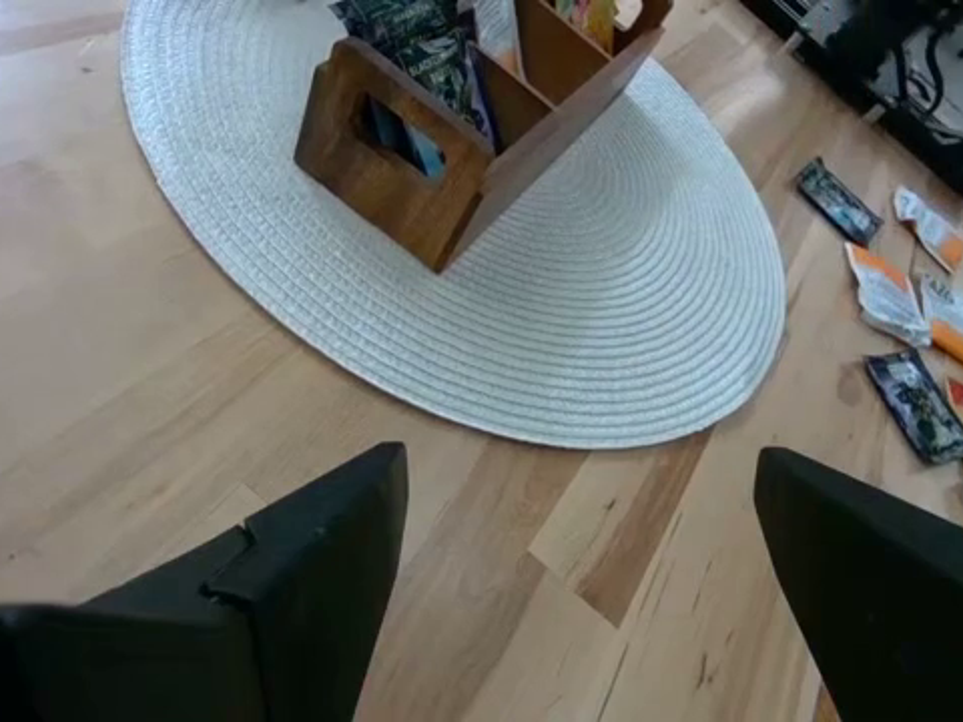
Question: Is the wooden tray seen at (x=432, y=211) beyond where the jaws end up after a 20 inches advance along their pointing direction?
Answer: no

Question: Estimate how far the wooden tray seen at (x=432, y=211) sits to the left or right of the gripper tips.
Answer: 2.1 inches to the left

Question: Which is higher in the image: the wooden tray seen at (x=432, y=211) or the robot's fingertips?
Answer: the wooden tray seen at (x=432, y=211)

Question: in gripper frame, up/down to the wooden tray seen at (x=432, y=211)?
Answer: 1.0 inches up

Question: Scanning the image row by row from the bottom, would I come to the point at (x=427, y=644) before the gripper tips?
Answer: yes

